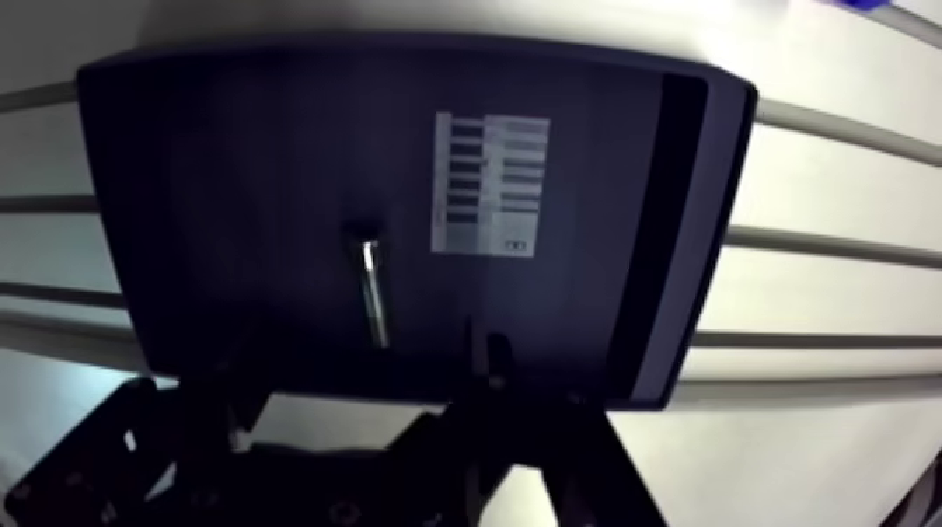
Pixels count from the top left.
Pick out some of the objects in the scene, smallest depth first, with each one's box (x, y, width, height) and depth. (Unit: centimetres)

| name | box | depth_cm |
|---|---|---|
| silver metal rod | [0, 81, 76, 33] | 16.6 |
| silver metal rod | [756, 100, 186, 67] | 16.7 |
| silver metal rod | [359, 240, 31, 109] | 17.8 |
| silver metal rod | [0, 195, 100, 19] | 19.1 |
| silver metal rod | [723, 226, 219, 45] | 19.2 |
| silver metal rod | [0, 282, 126, 28] | 21.6 |
| silver metal rod | [691, 331, 251, 19] | 21.7 |

